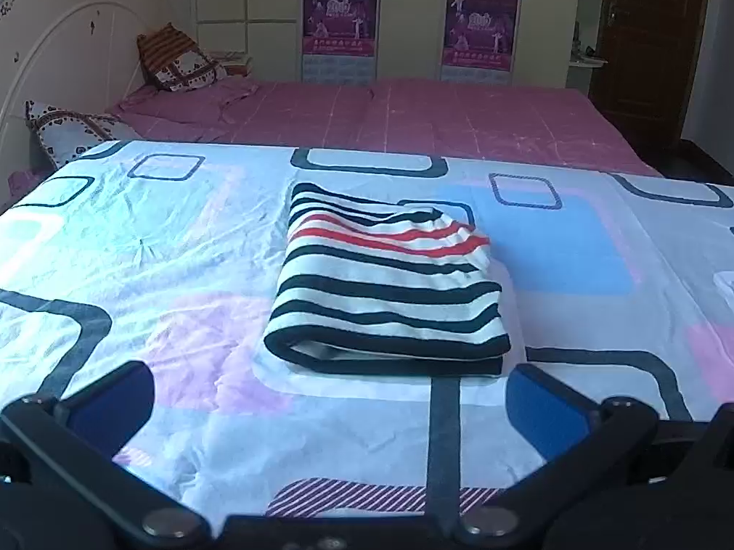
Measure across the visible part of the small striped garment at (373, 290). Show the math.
Real size ≈ 20.6 cm
Opposite edges: (279, 272), (501, 316)
Apparent size = √((501 - 279)² + (316 - 272)²) = 226 px
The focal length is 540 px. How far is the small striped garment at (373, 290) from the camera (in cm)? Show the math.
Distance from the camera = focal length · real size / apparent size = 540 · 20.6 / 226 = 49.2 cm
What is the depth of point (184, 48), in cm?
197.3
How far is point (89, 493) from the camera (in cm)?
6.3
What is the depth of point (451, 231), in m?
0.585
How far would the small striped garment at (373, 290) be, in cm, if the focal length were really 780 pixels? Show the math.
Distance from the camera = focal length · real size / apparent size = 780 · 20.6 / 226 = 71.1 cm
